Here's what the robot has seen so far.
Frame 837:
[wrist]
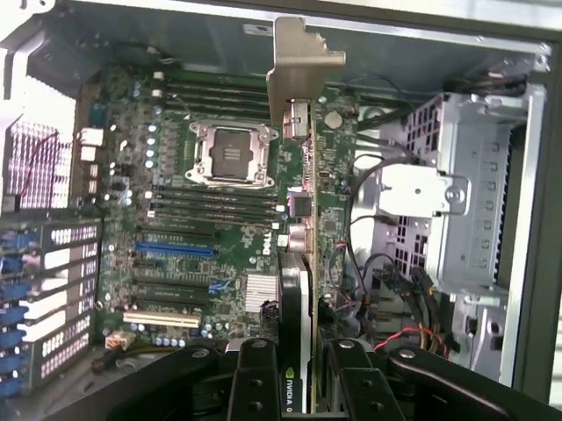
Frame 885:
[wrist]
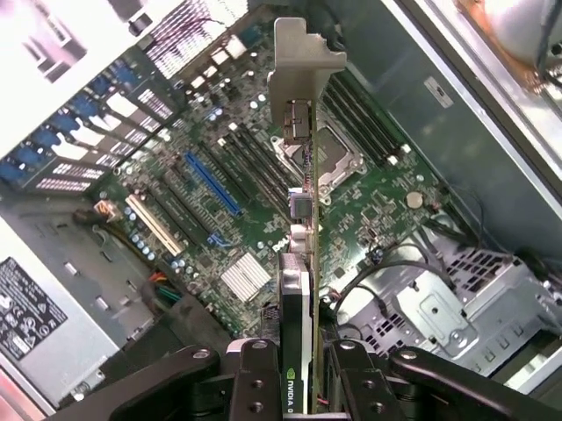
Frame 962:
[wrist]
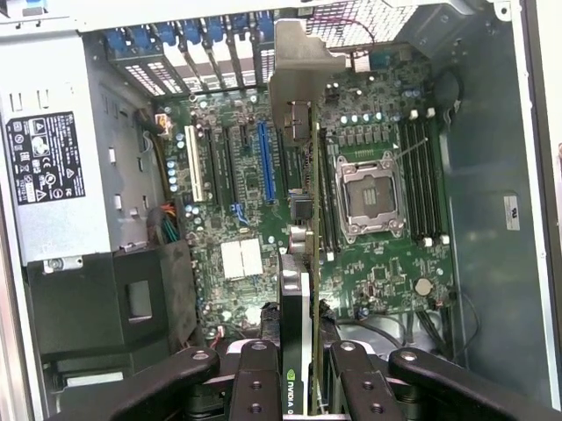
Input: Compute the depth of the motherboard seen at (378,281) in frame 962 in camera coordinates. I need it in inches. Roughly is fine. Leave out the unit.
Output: 16
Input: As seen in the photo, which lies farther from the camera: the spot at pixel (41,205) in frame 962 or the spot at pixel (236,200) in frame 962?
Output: spot at pixel (236,200) in frame 962
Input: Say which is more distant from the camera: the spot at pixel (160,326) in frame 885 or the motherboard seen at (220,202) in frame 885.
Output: motherboard seen at (220,202) in frame 885
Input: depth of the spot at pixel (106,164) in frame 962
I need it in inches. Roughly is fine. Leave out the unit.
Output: 11
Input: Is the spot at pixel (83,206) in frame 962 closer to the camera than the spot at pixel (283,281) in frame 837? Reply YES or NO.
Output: NO
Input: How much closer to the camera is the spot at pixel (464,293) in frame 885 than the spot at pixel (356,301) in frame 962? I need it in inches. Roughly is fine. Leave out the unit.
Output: 2
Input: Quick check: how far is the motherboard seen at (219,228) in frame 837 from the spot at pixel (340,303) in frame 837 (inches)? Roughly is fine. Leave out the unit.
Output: 7
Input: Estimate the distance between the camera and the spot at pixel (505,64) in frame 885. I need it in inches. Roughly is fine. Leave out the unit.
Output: 17
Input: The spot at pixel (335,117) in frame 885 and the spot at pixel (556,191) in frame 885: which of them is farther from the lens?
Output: spot at pixel (335,117) in frame 885
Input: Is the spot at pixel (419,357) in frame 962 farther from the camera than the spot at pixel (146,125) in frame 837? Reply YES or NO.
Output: NO
